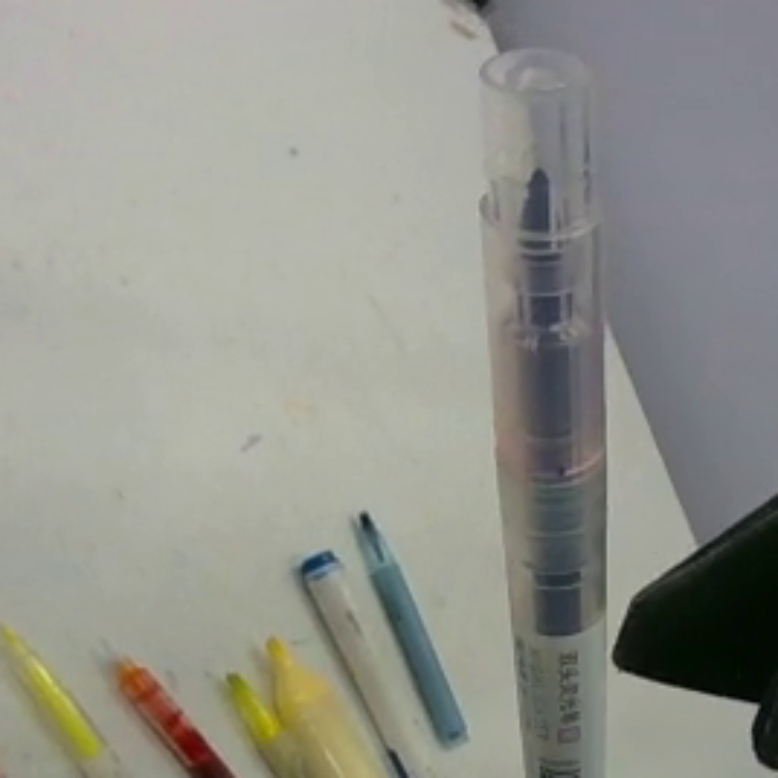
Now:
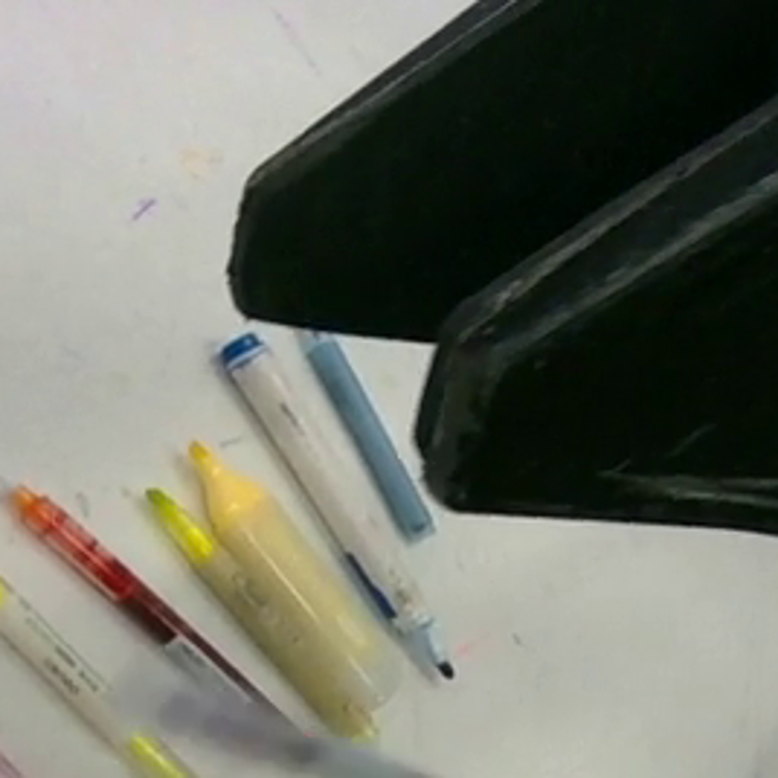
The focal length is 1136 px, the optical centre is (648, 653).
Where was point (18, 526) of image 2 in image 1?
[116, 692]
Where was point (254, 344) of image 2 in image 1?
[330, 560]
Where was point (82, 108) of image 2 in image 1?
[213, 361]
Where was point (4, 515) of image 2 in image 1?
[106, 681]
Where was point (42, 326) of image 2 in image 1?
[158, 528]
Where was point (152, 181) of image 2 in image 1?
[260, 422]
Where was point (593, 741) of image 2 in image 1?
out of view
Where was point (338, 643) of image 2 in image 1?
out of view
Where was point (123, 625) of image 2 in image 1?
out of view
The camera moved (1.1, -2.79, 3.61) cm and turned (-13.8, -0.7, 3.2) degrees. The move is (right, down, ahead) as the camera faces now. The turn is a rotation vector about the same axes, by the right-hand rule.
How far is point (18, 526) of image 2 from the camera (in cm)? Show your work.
In image 1: (116, 692)
Lens distortion: small
Corrected for the turn = (116, 692) rotated by (13.8, 0.7, -3.2) degrees = (119, 446)
Shift in x = 119 - 18 = 101 px
Pixels from centre = 119 - 648 = -529 px
Depth = (focal length × move right - pixels from centre × move ahead) / shift = (1136 × 1.1 - (-529) × 3.61) / 101 = (1249.6 - (-1909.69)) / 101 = 3159.29 / 101 = 31.3 cm
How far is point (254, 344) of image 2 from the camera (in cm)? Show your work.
In image 1: (330, 560)
Lens distortion: small
Corrected for the turn = (330, 560) rotated by (13.8, 0.7, -3.2) degrees = (317, 293)
Shift in x = 317 - 254 = 63 px
Pixels from centre = 317 - 648 = -331 px
Depth = (focal length × move right - pixels from centre × move ahead) / shift = (1136 × 1.1 - (-331) × 3.61) / 63 = (1249.6 - (-1194.91)) / 63 = 2444.51 / 63 = 38.8 cm
